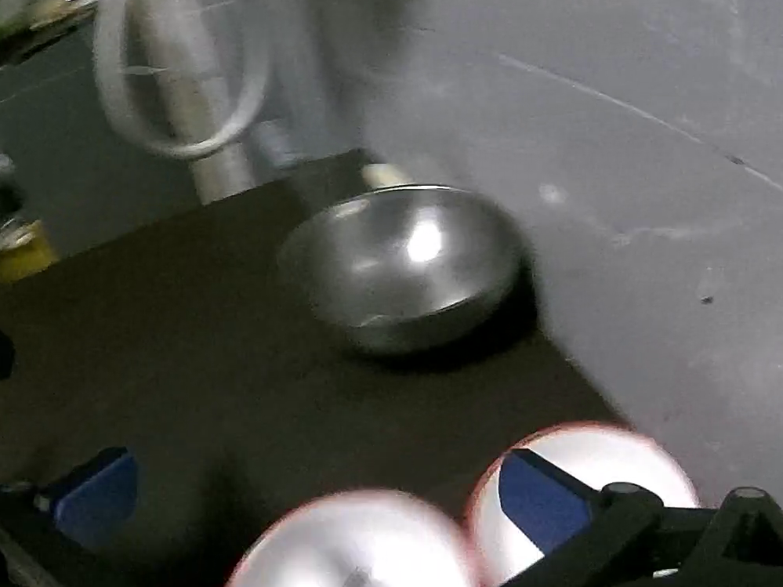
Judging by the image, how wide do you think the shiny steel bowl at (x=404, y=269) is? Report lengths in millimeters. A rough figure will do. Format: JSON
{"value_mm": 112}

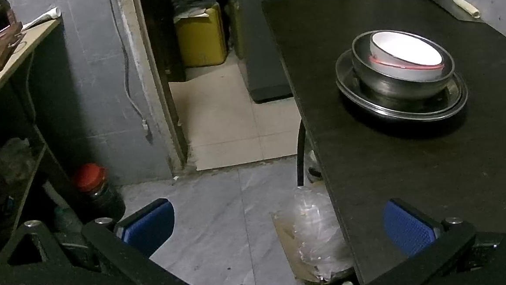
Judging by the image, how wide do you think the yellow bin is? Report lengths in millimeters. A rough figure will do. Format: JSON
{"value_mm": 260}

